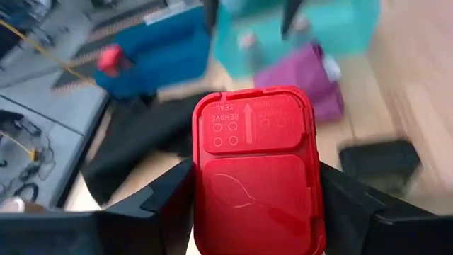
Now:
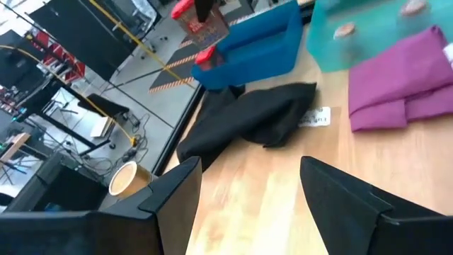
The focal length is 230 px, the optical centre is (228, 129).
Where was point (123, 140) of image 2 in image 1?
[18, 155]
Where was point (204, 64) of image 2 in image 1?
[110, 70]
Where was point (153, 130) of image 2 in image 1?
[63, 138]
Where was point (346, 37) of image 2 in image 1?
[248, 46]
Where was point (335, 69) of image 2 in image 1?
[242, 73]
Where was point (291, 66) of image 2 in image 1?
[202, 70]
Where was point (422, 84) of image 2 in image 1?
[309, 93]
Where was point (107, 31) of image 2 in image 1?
out of view
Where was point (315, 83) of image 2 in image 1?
[224, 89]
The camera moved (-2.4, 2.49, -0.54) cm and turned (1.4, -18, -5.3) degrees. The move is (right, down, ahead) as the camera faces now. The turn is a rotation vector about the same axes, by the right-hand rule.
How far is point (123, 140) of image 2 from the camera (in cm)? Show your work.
Same point in image 1: (18, 155)
Lens distortion: small
Without the rotation = (18, 155) rotated by (-1.4, 18, 5.3) degrees = (122, 142)
Disparity in y = 142 - 140 = 2 px, too small to triangulate
Depth by eye: about 283.9 cm
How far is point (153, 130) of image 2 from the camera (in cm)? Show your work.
Same point in image 1: (63, 138)
Lens distortion: small
Without the rotation = (63, 138) rotated by (-1.4, 18, 5.3) degrees = (154, 132)
Disparity in y = 132 - 130 = 2 px, too small to triangulate
Depth by eye: about 257.5 cm
